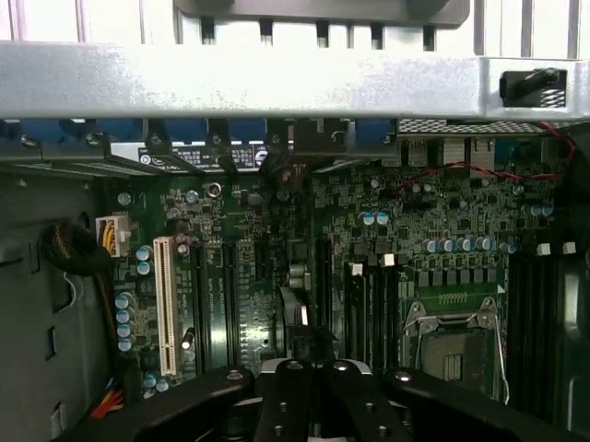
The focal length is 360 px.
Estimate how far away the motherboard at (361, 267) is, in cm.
25.0
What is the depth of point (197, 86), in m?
0.084
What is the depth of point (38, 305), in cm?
16.3
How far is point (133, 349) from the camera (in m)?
0.231
